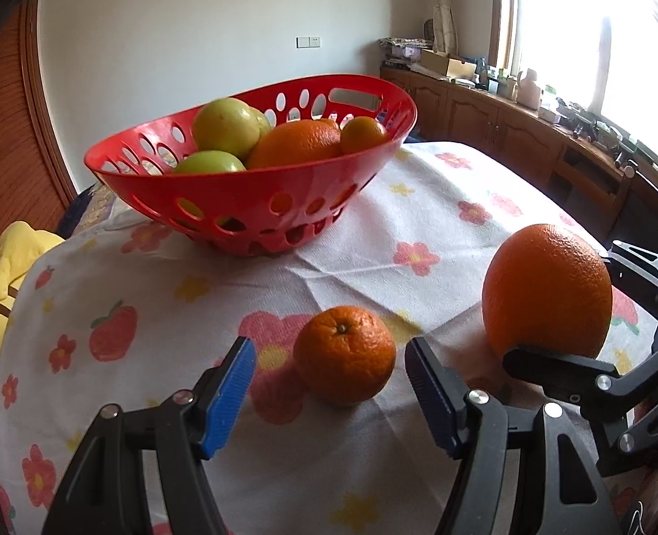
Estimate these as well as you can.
the small orange @ x=345, y=354 distance to camera = 105 millimeters
the surface at x=270, y=321 distance to camera = 159 millimeters
the surface at x=538, y=372 distance to camera = 82 millimeters
